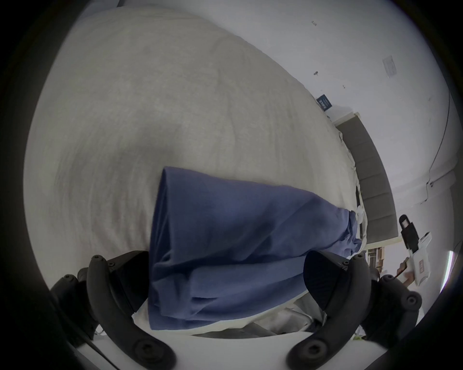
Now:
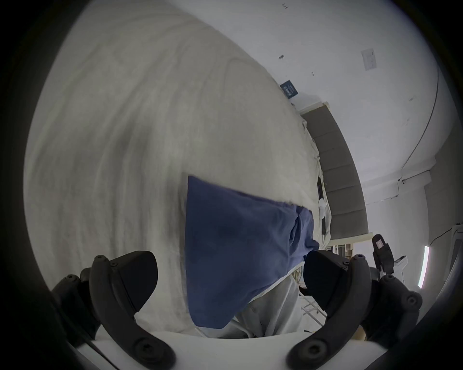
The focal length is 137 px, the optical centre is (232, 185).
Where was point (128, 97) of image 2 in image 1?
[271, 134]
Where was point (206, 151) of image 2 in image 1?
[309, 174]
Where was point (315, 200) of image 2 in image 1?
[355, 207]
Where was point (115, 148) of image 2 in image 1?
[279, 172]
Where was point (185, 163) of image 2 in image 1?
[304, 182]
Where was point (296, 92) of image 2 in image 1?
[330, 105]
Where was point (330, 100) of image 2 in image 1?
[360, 110]
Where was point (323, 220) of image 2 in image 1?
[361, 225]
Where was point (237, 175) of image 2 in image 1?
[320, 188]
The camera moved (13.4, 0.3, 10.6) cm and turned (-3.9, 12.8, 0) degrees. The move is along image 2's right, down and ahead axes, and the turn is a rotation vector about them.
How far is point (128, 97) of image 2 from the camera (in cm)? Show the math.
Match in image 1: (271, 134)
Lens distortion: too large to triangulate
Depth by eye ≈ 10.4 cm
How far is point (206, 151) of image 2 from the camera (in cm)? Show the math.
Match in image 1: (309, 174)
Lens distortion: too large to triangulate
Depth by eye ≈ 17.6 cm
